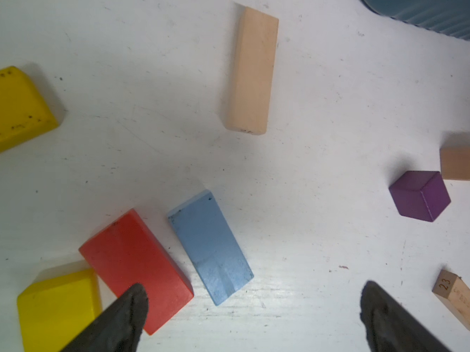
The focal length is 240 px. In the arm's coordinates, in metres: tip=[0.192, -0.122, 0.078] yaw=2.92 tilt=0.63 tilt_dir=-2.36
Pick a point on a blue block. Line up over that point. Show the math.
Blue block: at (196, 220)
Spot straight below the gripper: (223, 253)
Offset right in the picture ≈ -0.017 m
Offset up in the picture ≈ 0.019 m
Picture right, in the arm's axes = (cos(yaw), sin(yaw)) = (cos(2.92), sin(2.92)) = (-0.976, 0.220)
Picture up, in the arm's axes = (-sin(yaw), cos(yaw)) = (-0.220, -0.976)
Move = offset right × picture right + offset up × picture up = -0.017 × (-0.976, 0.220) + 0.019 × (-0.220, -0.976) = (0.012, -0.022) m
Target = tip + move = (0.192, -0.122) + (0.012, -0.022) = (0.204, -0.144) m
Length of the move = √(0.012² + (-0.022)²) = 0.025 m
Lined up before moving (within 0.02 m)? 0.025 ≥ 0.02, so no
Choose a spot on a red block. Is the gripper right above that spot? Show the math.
Red block: at (128, 258)
Spot straight below the gripper: (223, 253)
Offset right in the picture ≈ -0.052 m
Offset up in the picture ≈ 0.003 m
Picture right, in the arm's axes = (cos(yaw), sin(yaw)) = (cos(2.92), sin(2.92)) = (-0.976, 0.220)
Picture up, in the arm's axes = (-sin(yaw), cos(yaw)) = (-0.220, -0.976)
Move = offset right × picture right + offset up × picture up = -0.052 × (-0.976, 0.220) + 0.003 × (-0.220, -0.976) = (0.050, -0.014) m
Target = tip + move = (0.192, -0.122) + (0.050, -0.014) = (0.242, -0.136) m
Length of the move = √(0.050² + (-0.014)²) = 0.052 m
Lined up (within 0.02 m)? 0.052 ≥ 0.02, so no
